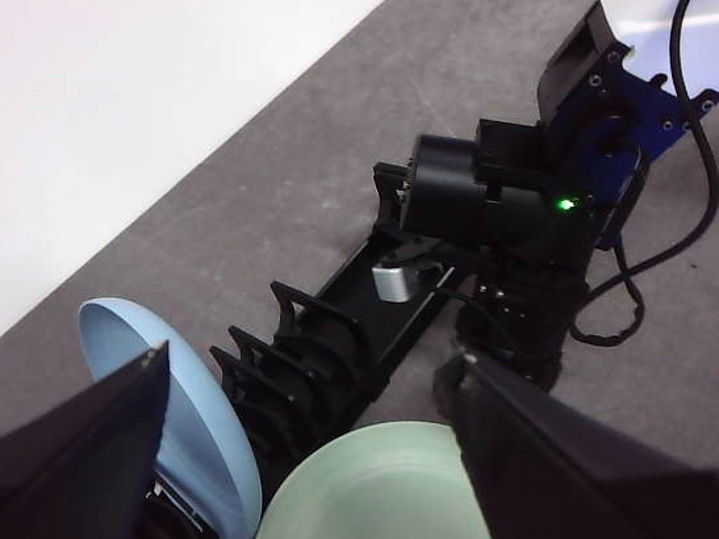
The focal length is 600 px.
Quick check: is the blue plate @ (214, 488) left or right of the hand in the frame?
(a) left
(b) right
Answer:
a
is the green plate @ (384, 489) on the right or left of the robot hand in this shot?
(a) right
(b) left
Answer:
a
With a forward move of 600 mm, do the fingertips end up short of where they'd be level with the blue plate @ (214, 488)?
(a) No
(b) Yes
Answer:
a
